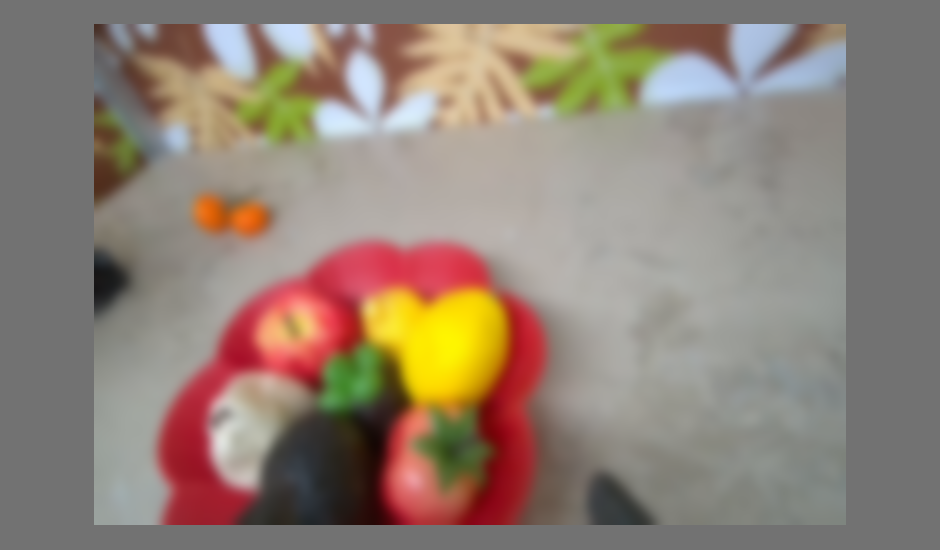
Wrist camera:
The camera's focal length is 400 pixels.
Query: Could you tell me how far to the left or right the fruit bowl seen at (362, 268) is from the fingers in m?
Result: Left: 0.062 meters
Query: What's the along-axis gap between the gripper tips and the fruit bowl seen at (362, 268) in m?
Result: About 0.253 meters
